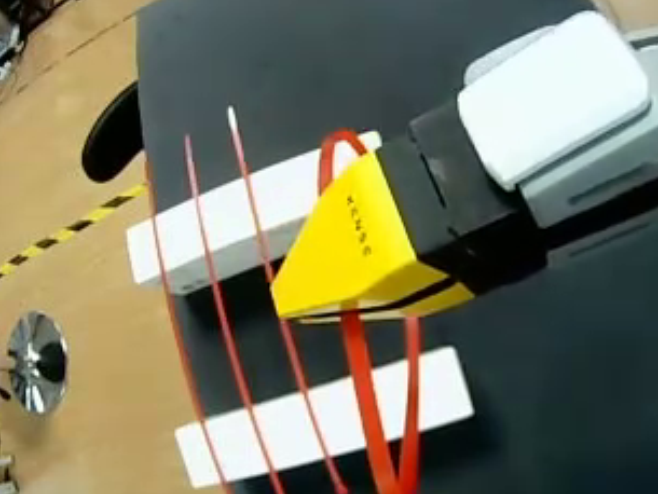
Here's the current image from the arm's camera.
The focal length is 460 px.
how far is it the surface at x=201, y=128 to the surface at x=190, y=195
About 0.10 m, straight-line.
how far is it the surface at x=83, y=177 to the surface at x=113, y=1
About 0.95 m, straight-line.
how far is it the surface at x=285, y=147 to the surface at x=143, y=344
About 1.07 m, straight-line.
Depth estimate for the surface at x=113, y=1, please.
Roughly 1.80 m from the viewpoint.
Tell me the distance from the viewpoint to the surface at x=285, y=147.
The surface at x=285, y=147 sits about 0.57 m away.
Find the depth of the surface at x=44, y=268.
About 1.54 m from the camera.
